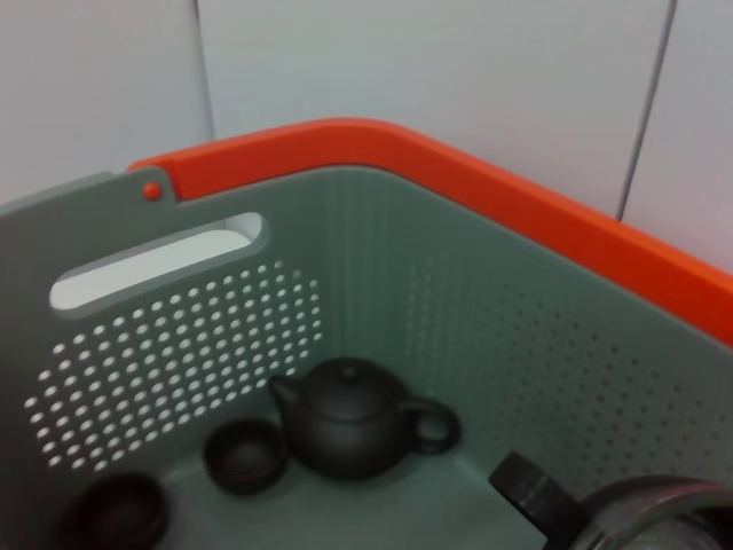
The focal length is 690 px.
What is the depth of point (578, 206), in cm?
30.4
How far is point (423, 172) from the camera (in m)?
0.36
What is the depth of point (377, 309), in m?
0.42
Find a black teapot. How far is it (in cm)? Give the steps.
Pixel: (349, 430)
Edge pixels: (285, 439), (416, 396)
Apparent span = √((416 - 285)² + (439 - 396)²) = 138 px
Physical span ≈ 8.3 cm
Distance = focal length · physical span / apparent span = 690 · 8.3 / 138 = 41.5 cm
